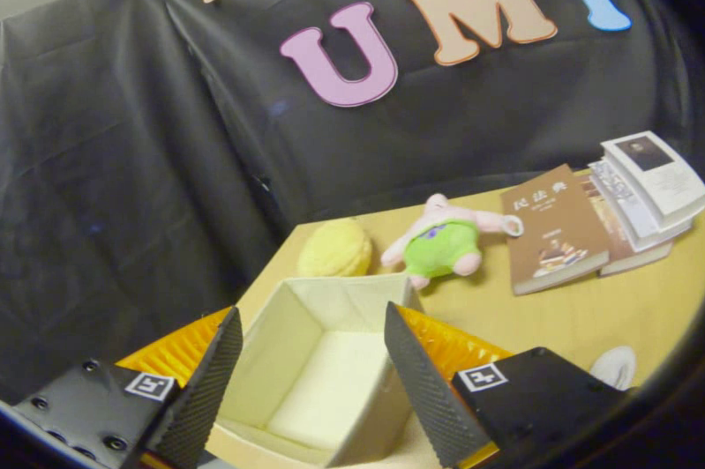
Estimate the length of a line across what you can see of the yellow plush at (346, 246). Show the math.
Real size ≈ 15.1 cm
Edges: (302, 248), (374, 246)
Size in pixels = sqrt((374 - 302)^2 + (248 - 246)^2) = 72 px
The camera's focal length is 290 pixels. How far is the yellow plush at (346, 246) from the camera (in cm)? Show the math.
Depth = focal length * real size / size in pixels = 290 * 15.1 / 72 = 60.8 cm
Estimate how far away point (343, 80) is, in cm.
78.4
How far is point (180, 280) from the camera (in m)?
0.809
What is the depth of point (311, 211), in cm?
109.3
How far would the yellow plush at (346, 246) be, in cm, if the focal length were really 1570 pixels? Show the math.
Depth = focal length * real size / size in pixels = 1570 * 15.1 / 72 = 329.3 cm
